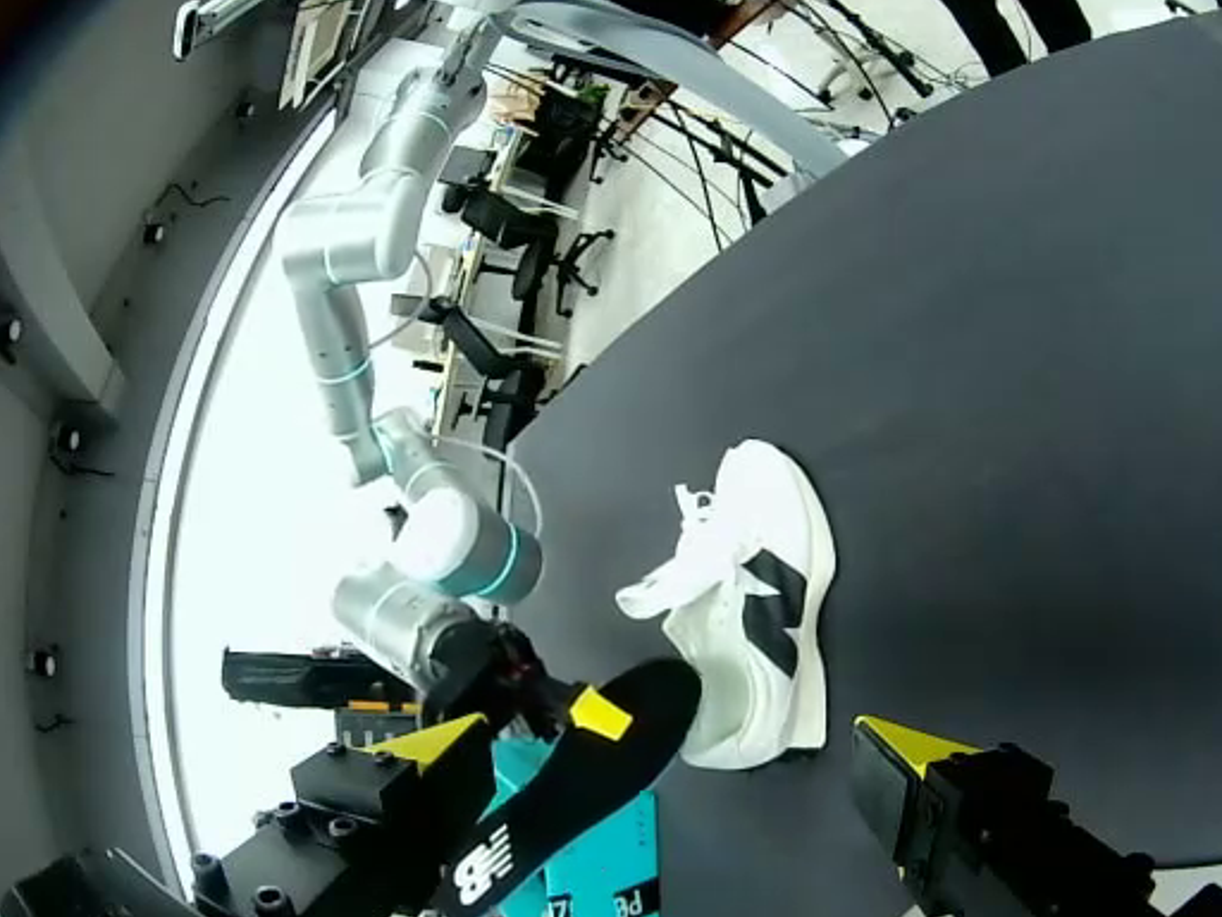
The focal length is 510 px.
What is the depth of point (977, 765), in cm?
6.2
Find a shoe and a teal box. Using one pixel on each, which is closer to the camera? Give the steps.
Shoe: at (743, 581), depth ≈ 39.2 cm
Teal box: at (585, 915), depth ≈ 48.8 cm
Comparison: 39.2 < 48.8
Closer: shoe
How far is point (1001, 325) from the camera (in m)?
0.302
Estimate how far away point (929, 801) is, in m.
0.061
